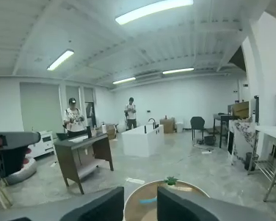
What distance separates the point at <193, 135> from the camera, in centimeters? 321.0 centimeters
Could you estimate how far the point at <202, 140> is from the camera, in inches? 109.2 inches
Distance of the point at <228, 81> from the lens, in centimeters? 391.8 centimeters
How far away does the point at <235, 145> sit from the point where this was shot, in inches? 56.5 inches
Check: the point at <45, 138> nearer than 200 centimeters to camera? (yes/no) No
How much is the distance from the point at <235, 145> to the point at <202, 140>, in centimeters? 138.0 centimeters
